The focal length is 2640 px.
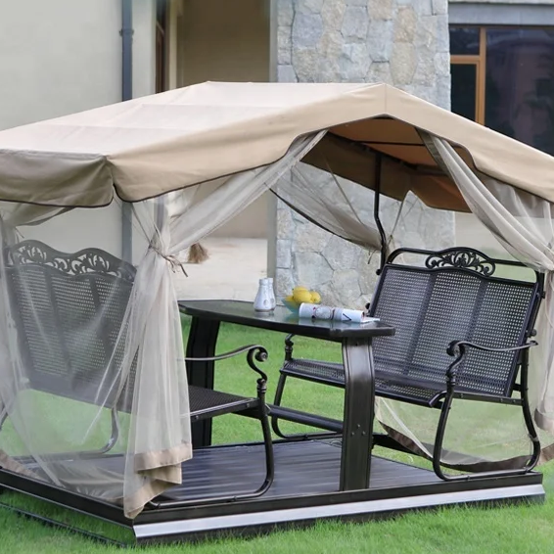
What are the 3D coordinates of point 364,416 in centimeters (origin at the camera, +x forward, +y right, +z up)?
(1150, 38, -61)

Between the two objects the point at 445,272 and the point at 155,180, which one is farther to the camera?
the point at 445,272

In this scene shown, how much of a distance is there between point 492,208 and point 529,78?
89.8 feet

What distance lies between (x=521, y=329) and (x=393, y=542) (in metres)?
1.81

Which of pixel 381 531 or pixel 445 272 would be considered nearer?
pixel 381 531

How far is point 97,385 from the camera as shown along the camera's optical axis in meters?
11.0

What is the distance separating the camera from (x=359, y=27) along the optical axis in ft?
73.2

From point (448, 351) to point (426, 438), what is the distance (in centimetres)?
193

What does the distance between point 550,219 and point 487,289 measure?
2.30ft

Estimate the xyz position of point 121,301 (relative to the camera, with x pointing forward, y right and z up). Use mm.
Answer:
(10860, -637, -102)

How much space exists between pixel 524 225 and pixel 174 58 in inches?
974

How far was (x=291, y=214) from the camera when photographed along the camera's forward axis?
22.3 metres

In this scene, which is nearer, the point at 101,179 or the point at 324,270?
the point at 101,179

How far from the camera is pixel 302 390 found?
59.7 ft

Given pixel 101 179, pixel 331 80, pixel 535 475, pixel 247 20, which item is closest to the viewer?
pixel 101 179

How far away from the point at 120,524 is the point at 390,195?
463 centimetres

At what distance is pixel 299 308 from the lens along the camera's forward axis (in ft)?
42.0

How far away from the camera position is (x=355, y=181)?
14857 millimetres

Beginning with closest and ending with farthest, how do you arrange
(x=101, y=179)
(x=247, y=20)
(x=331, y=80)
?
(x=101, y=179), (x=331, y=80), (x=247, y=20)

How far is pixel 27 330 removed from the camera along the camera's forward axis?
11767mm

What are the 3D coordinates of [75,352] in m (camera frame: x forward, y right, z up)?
(11.27, -0.86, -0.32)

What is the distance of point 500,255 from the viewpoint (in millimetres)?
32874

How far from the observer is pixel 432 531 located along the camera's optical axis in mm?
11310
